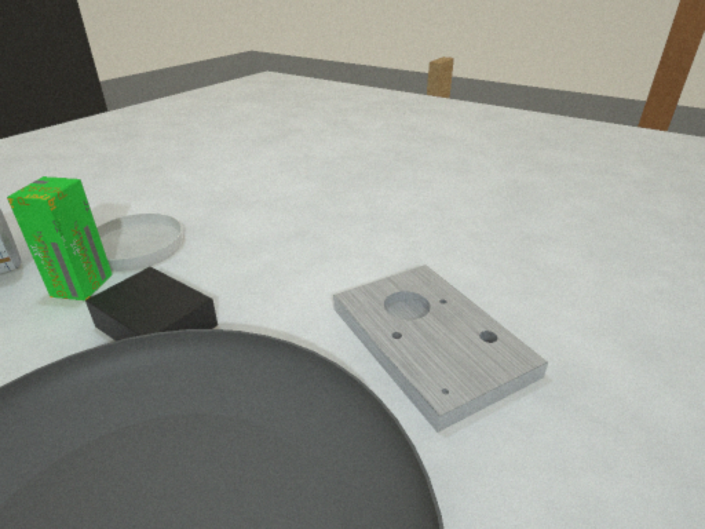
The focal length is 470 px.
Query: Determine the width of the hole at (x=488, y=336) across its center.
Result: Around 13 mm.
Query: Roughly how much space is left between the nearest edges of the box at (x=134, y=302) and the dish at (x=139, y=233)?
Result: Around 42 mm.
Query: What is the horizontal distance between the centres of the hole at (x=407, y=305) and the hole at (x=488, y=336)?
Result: Around 66 mm.
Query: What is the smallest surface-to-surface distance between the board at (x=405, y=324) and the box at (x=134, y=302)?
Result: Around 92 mm.
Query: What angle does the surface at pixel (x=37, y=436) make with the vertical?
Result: Around 64 degrees.
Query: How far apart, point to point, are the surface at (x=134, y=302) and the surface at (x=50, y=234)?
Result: Around 87 mm.
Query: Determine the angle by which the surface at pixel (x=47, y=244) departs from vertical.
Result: Around 0 degrees.
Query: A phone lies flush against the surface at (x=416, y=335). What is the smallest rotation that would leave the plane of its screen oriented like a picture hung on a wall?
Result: Around 90 degrees.
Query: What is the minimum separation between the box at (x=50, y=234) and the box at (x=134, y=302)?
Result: Around 38 mm.
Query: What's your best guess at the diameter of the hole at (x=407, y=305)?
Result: Around 36 mm.
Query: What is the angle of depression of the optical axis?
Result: Around 33 degrees.
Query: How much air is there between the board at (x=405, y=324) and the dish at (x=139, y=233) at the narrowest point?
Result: Around 175 mm.
